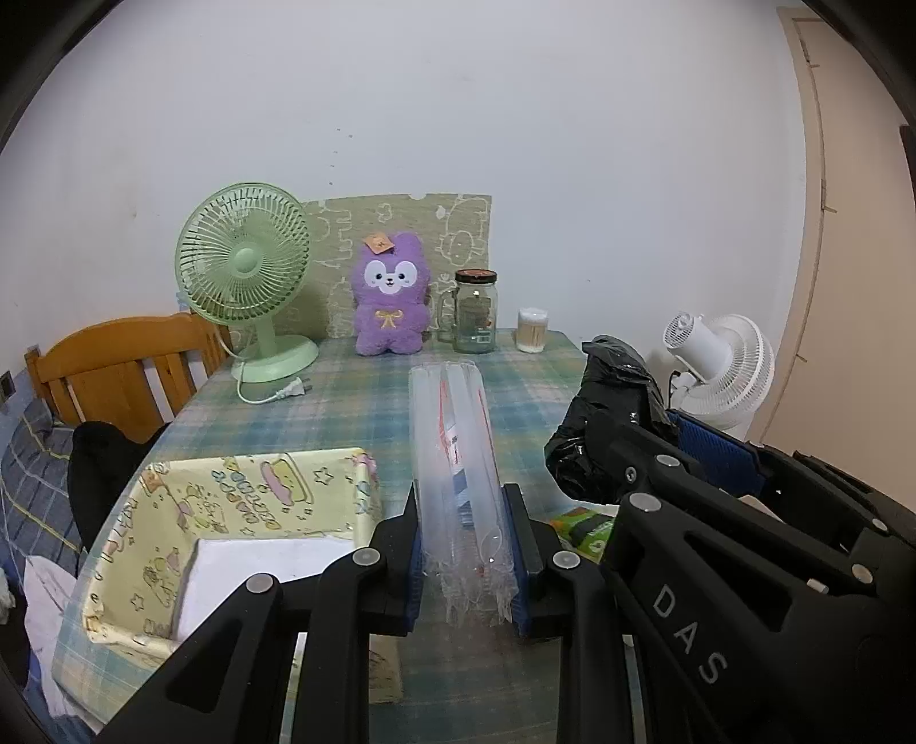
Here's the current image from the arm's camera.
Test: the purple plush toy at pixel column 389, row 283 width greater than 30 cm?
No.
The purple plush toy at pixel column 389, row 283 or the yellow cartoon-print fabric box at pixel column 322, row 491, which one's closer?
yellow cartoon-print fabric box
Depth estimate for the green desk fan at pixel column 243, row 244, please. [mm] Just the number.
383
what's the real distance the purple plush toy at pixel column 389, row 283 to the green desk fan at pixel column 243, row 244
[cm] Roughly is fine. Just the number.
26
